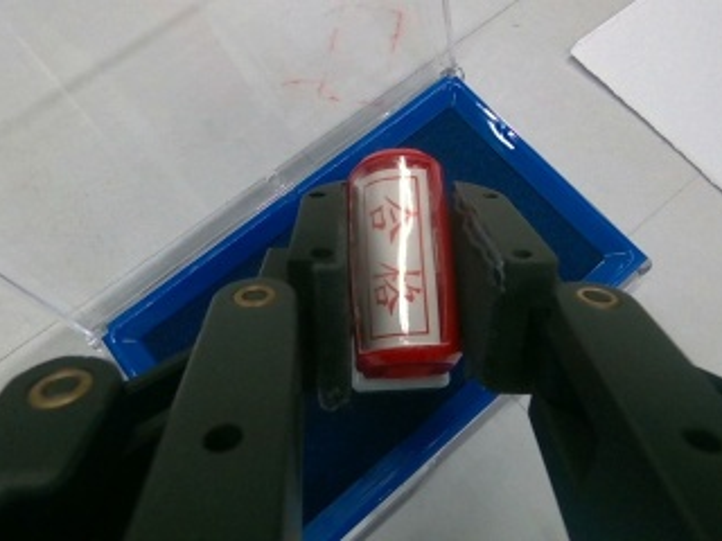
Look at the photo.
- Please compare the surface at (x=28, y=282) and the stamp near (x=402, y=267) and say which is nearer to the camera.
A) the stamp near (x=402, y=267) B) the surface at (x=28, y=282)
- A)
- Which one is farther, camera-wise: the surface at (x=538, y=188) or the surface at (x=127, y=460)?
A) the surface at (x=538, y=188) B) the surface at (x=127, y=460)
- A)
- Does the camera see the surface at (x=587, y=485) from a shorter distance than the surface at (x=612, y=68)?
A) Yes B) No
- A)
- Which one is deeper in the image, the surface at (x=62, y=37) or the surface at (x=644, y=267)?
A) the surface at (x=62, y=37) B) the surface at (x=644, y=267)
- A)
